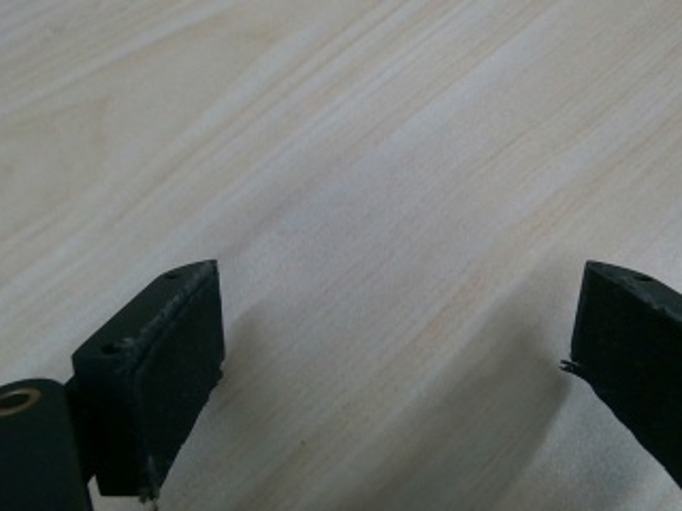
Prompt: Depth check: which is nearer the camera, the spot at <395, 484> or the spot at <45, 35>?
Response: spot at <395, 484>

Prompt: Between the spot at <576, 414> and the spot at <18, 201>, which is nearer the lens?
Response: spot at <576, 414>

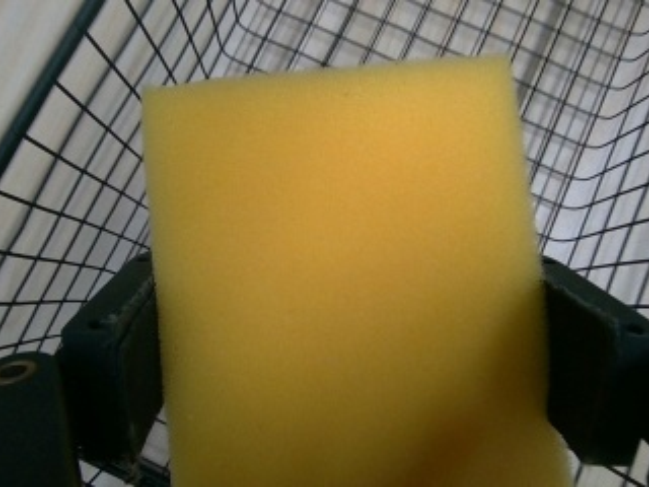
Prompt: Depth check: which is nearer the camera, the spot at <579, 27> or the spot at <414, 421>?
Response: spot at <414, 421>

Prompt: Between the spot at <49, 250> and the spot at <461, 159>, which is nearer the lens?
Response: spot at <461, 159>

